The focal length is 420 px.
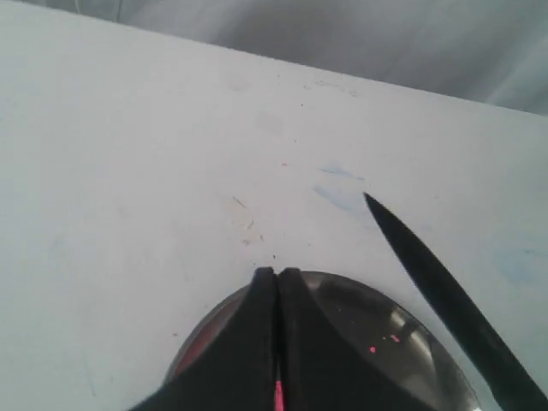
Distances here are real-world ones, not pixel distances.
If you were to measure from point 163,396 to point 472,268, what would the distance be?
1.490 feet

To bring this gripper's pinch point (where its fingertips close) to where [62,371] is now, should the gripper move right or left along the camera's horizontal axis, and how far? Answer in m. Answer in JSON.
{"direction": "left", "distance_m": 0.128}

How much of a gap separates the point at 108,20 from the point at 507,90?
69.9cm

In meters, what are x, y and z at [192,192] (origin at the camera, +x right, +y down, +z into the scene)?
(-0.071, 0.005, 0.368)

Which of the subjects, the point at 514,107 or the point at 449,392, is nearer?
the point at 449,392

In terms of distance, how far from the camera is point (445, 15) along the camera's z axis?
2.062ft

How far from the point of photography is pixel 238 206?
0.378 metres

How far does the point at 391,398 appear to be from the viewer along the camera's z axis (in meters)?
0.061

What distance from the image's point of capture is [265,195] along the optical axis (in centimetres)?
39.8

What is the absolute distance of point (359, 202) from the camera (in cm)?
44.3

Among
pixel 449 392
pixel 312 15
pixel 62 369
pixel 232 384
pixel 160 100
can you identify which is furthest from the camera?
pixel 312 15

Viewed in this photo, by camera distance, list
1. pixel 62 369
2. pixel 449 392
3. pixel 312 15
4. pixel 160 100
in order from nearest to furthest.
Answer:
pixel 62 369 < pixel 449 392 < pixel 160 100 < pixel 312 15

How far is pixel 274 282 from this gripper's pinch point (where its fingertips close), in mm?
17

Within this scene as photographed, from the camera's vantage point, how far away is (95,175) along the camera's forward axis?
1.123 ft

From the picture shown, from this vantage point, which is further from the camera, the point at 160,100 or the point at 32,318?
the point at 160,100

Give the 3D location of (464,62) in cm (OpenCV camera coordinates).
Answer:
(32.2, -20.8, 71.6)

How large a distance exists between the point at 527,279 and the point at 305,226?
27.5 cm

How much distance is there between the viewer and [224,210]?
37.0 centimetres

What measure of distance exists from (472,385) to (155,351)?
26.6 centimetres

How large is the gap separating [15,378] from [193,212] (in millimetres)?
163

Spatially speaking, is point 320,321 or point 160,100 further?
point 160,100

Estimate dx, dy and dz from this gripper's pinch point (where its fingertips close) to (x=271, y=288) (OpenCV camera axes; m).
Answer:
(-0.002, -0.007, -0.018)

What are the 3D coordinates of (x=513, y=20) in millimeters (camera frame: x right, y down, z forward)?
(373, -258, 660)

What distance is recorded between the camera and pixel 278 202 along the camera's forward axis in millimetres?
399

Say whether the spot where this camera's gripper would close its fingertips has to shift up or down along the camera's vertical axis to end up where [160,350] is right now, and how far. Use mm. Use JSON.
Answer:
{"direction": "down", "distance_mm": 78}

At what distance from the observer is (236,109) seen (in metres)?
0.455

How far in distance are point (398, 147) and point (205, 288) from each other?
319 mm
